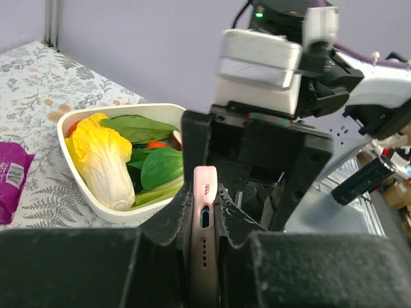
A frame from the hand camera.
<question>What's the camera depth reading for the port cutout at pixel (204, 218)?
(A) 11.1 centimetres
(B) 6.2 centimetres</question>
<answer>A</answer>
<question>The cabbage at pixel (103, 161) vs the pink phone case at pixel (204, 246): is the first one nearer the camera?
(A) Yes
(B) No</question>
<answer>B</answer>
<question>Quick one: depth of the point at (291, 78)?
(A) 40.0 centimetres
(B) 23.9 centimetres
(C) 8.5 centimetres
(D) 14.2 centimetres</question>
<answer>D</answer>
